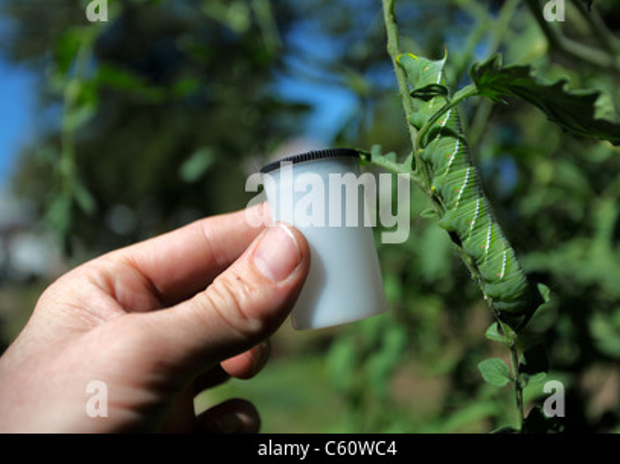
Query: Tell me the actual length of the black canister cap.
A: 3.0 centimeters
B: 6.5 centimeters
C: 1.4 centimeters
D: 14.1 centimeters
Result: A
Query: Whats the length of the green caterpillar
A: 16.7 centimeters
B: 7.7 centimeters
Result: B
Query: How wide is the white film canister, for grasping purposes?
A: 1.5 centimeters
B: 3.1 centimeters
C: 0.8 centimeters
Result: B
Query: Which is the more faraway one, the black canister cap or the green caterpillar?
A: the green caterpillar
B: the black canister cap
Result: B
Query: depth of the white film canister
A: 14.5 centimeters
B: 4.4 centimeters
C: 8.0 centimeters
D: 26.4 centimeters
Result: D
